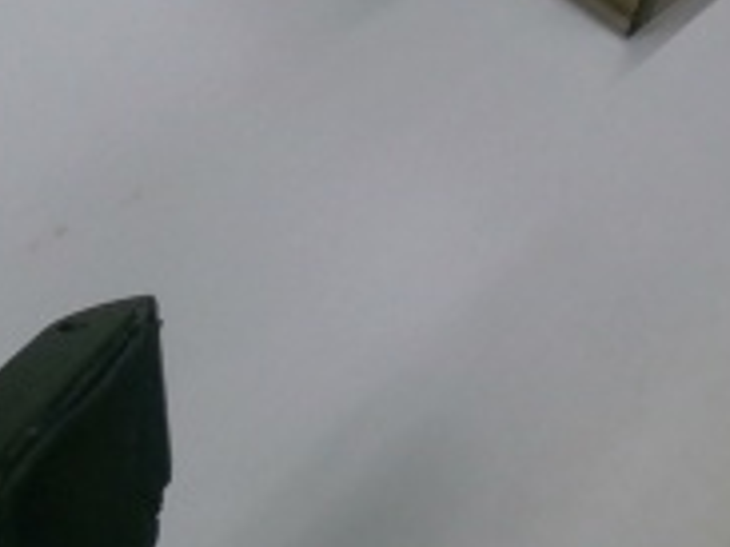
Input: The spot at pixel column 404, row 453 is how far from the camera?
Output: roughly 16.6 centimeters
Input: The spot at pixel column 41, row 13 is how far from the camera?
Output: roughly 23.0 centimeters
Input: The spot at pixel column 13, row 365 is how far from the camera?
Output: roughly 8.2 centimeters
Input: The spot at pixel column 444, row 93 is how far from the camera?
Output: roughly 21.3 centimeters
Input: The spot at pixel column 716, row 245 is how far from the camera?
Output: roughly 18.9 centimeters
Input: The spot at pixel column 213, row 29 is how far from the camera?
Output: roughly 22.5 centimeters
